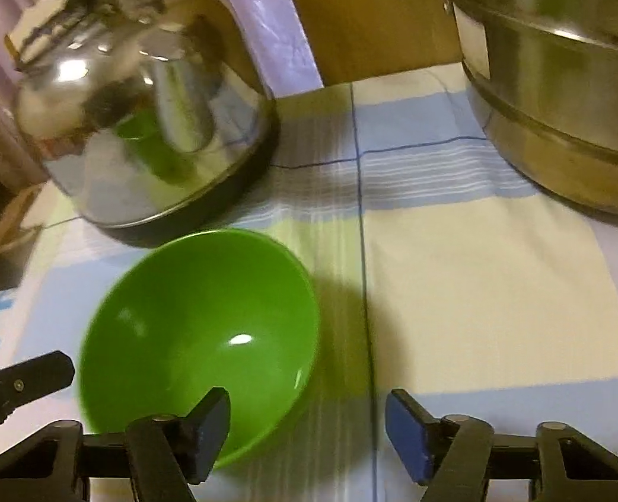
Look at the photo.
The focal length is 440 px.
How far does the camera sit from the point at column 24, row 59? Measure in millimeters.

Roughly 300 millimeters.

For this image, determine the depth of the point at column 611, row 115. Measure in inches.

That's 7.9 inches.

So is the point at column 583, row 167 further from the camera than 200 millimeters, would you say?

Yes

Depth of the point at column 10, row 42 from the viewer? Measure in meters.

Depth: 1.127 meters.

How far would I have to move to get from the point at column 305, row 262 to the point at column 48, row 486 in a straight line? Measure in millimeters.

My estimate is 278 millimeters.

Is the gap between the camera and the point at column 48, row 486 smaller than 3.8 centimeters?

No

